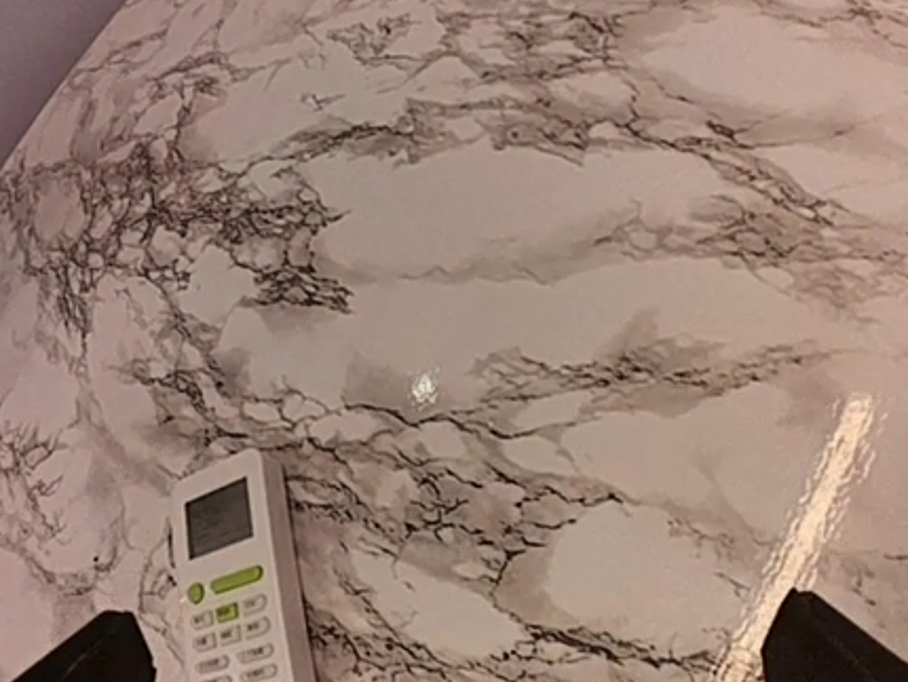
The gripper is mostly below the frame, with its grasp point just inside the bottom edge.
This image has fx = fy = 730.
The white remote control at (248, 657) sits 0.188 m from the gripper's fingertips.
